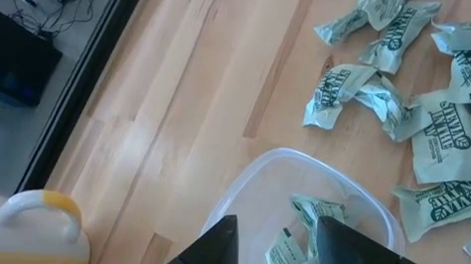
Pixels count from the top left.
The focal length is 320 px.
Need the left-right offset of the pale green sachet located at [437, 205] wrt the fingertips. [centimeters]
Something like 9 centimeters to the right.
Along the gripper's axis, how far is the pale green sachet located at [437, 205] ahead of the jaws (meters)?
Approx. 0.05 meters.
